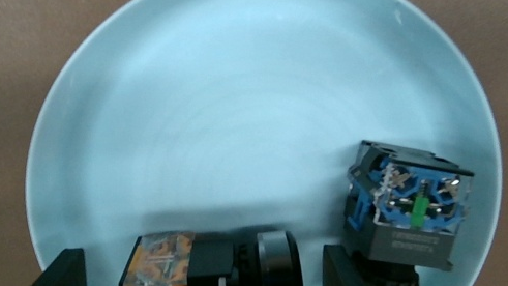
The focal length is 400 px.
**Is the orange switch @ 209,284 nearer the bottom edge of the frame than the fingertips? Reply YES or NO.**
YES

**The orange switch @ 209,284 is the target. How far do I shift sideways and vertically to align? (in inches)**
right: 0.1, down: 0.0

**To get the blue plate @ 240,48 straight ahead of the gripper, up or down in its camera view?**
up

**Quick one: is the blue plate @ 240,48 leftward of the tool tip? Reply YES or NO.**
NO

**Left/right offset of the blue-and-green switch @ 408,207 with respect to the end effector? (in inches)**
right: 3.0

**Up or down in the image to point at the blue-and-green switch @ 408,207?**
up

